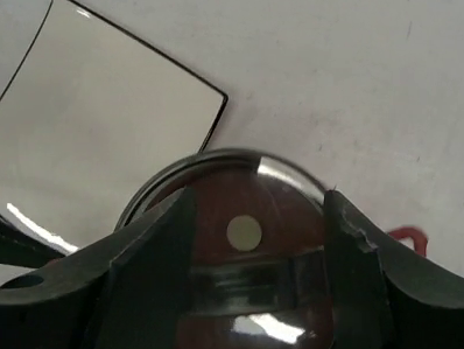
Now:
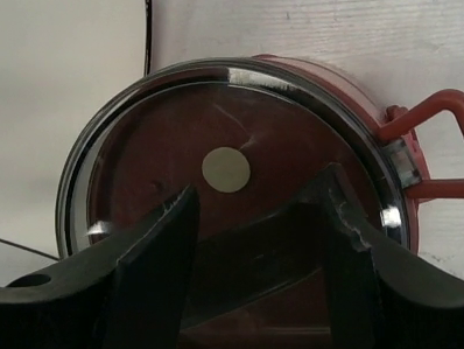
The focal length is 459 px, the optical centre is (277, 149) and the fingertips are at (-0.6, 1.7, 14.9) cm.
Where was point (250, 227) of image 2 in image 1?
[256, 266]
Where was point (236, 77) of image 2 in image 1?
[265, 164]
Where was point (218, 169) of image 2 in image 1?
[238, 232]
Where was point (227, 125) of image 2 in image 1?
[252, 200]
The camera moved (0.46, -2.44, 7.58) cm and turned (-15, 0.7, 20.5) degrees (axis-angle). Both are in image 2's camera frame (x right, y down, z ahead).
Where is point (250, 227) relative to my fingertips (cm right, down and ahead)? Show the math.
In image 1: (256, 266)
Lens distortion: small
With the camera's turn undone = (256, 266) rotated by (15, -0.7, -20.5) degrees = (271, 147)
Shift in y = 147 - 227 = -80 px
Pixels from centre = 147 - 149 = -2 px
Depth = (focal length * move down - pixels from centre * move ahead) / shift = (459 * (-2.44) - (-2) * 7.58) / (-80) = (-1119.96 - (-15.16)) / (-80) = -1104.8 / (-80) = 13.8 cm
Right of the camera = (x - centre x) * depth / focal length = (250 - 277) * 13.8 / 459 = -0.8 cm
Down from the camera = (y - centre y) * depth / focal length = (227 - 149) * 13.8 / 459 = 2.3 cm
Offset = (right, down, depth) - fingertips = (-0.8, 2.3, 13.8) - (-0.6, 1.7, 14.9) = (-0.2, 0.6, -1.1) cm
Between the fingers? yes
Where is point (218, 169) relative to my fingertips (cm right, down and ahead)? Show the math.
In image 1: (238, 232)
Lens distortion: small
With the camera's turn undone = (238, 232) rotated by (15, -0.7, -20.5) degrees = (243, 123)
Shift in y = 123 - 169 = -46 px
Pixels from centre = 123 - 149 = -26 px
Depth = (focal length * move down - pixels from centre * move ahead) / shift = (459 * (-2.44) - (-26) * 7.58) / (-46) = (-1119.96 - (-197.08)) / (-46) = -922.88 / (-46) = 20.1 cm
Right of the camera = (x - centre x) * depth / focal length = (218 - 277) * 20.1 / 459 = -2.6 cm
Down from the camera = (y - centre y) * depth / focal length = (169 - 149) * 20.1 / 459 = 0.9 cm
Offset = (right, down, depth) - fingertips = (-2.6, 0.9, 20.1) - (-0.6, 1.7, 14.9) = (-2.0, -0.8, 5.2) cm
Between the fingers? no
